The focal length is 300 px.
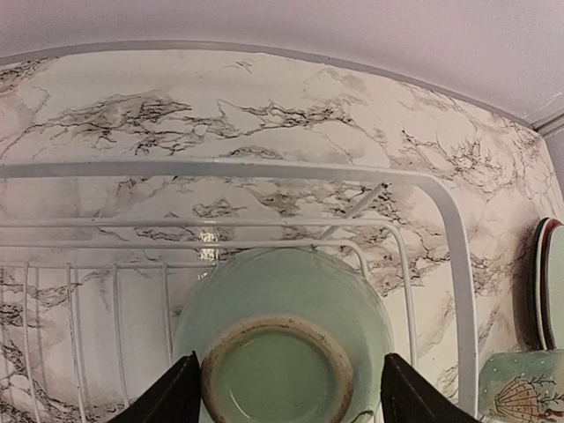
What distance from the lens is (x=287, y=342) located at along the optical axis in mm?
98

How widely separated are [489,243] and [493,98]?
0.265 metres

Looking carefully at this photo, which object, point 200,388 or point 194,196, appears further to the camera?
point 194,196

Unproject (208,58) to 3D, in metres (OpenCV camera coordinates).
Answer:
(-0.068, -0.137, 0.227)

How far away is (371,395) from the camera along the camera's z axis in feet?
0.338

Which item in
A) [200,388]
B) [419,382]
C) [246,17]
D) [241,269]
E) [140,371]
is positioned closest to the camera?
[419,382]

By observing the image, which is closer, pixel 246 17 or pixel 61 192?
pixel 61 192

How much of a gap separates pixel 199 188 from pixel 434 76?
33.0 cm

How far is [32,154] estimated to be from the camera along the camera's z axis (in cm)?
15.8

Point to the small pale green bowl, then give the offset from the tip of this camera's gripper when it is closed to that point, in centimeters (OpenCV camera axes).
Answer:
(282, 299), offset (-0.3, -2.2, 1.6)

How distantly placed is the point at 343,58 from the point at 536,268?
1.076ft

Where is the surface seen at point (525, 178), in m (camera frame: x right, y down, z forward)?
(0.377, -0.062, 0.365)

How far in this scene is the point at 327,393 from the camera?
3.76 inches

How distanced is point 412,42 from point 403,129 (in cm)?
10.7

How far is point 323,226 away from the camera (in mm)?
219

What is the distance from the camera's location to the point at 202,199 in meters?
0.195

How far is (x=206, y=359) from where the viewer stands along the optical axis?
0.093 meters

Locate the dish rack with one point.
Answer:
(264,169)

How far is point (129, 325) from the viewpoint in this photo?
0.158 m
